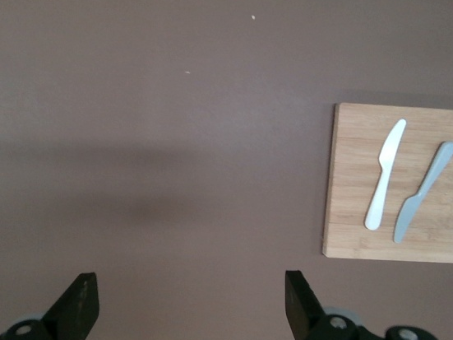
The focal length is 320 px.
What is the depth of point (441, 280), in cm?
51.2
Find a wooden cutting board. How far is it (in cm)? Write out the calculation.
Position in the image: (439, 234)
Opposite edges: (397, 259), (405, 107)
Apparent size = sqrt((405 - 397)^2 + (259 - 107)^2) = 152 px
True size: about 23.5 cm
Distance from the camera = focal length * true size / apparent size = 320 * 23.5 / 152 = 49.5 cm
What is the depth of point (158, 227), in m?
0.493
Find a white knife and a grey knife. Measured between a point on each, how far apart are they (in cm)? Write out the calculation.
White knife: at (390, 146), depth: about 47.5 cm
Grey knife: at (446, 149), depth: about 47.3 cm
Gap in the image plane: about 8.6 cm
Depth gap = 47.5 - 47.3 = 0.2 cm
Straight-line distance = sqrt(gap in the image plane^2 + depth gap^2) = sqrt(8.6^2 + 0.2^2) = 8.6 cm
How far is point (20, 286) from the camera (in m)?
0.494
